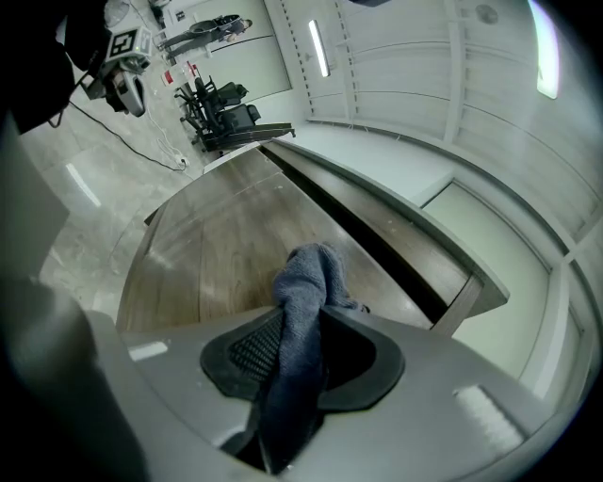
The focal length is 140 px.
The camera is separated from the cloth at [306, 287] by 9.8 centimetres.
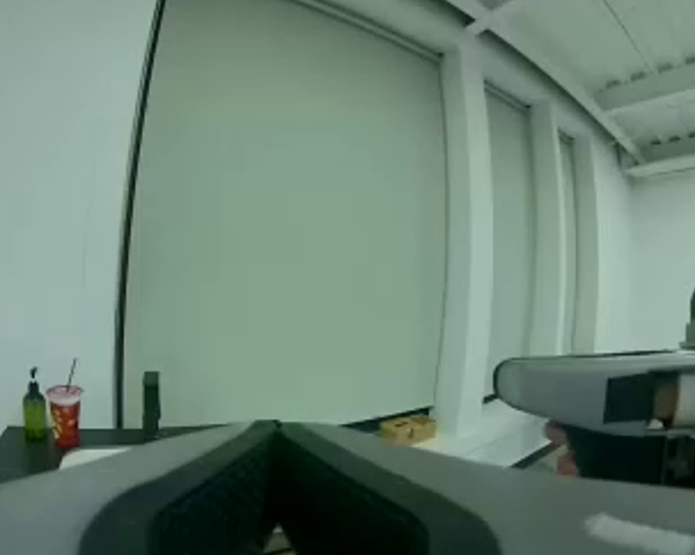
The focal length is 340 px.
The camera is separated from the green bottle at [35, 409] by 58.0 centimetres.
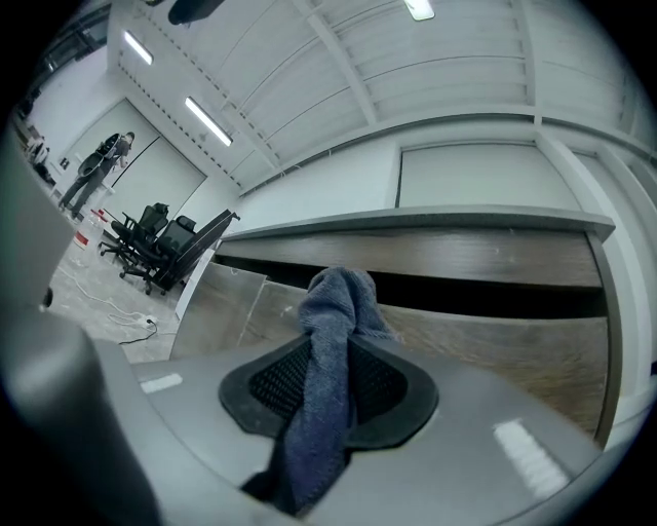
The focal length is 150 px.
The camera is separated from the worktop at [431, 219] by 12.4 centimetres.
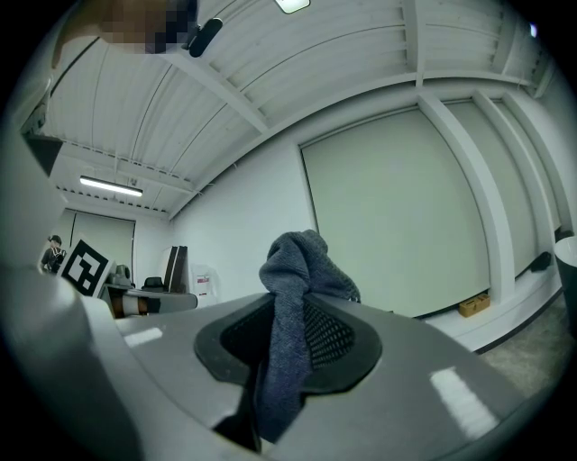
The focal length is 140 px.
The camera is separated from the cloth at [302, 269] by 10.1 centimetres.
